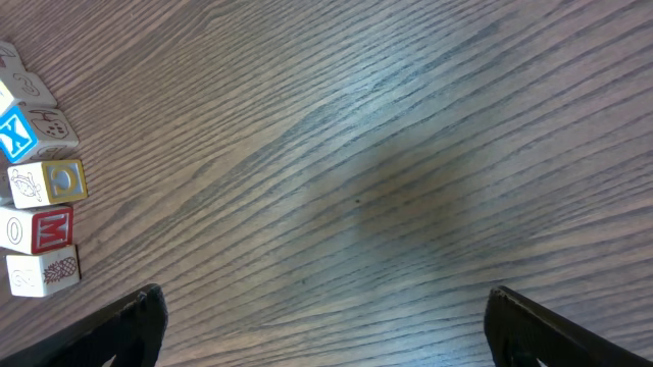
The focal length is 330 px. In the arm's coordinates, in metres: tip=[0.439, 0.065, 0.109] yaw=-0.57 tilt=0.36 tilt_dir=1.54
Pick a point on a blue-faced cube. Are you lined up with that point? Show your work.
Blue-faced cube: pixel (37, 134)
Spot straight below the gripper: (359, 216)
Offset right in the picture ~ -0.215 m
Offset up in the picture ~ 0.050 m
Picture right, in the arm's axes = (cos(yaw), sin(yaw)) = (cos(-0.57), sin(-0.57)) = (0.842, -0.540)
Picture up, in the arm's axes = (-sin(yaw), cos(yaw)) = (0.540, 0.842)
Move = offset right * picture right + offset up * picture up = -0.215 * (0.842, -0.540) + 0.050 * (0.540, 0.842) = (-0.154, 0.158) m
New position = tip + move = (0.439, 0.065) + (-0.154, 0.158) = (0.285, 0.223) m
Length of the move = sqrt((-0.154)**2 + 0.158**2) = 0.221 m
Lined up (within 0.02 m)? 0.221 >= 0.02, so no
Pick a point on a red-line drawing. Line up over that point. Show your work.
Red-line drawing: pixel (62, 268)
Spot straight below the gripper: (359, 216)
Offset right in the picture ~ -0.221 m
Offset up in the picture ~ -0.050 m
Picture right, in the arm's axes = (cos(yaw), sin(yaw)) = (cos(-0.57), sin(-0.57)) = (0.842, -0.540)
Picture up, in the arm's axes = (-sin(yaw), cos(yaw)) = (0.540, 0.842)
Move = offset right * picture right + offset up * picture up = -0.221 * (0.842, -0.540) + (-0.050) * (0.540, 0.842) = (-0.213, 0.077) m
New position = tip + move = (0.439, 0.065) + (-0.213, 0.077) = (0.226, 0.142) m
Length of the move = sqrt((-0.213)**2 + 0.077**2) = 0.226 m
Lined up to begin with (within 0.02 m)? 0.226 >= 0.02, so no
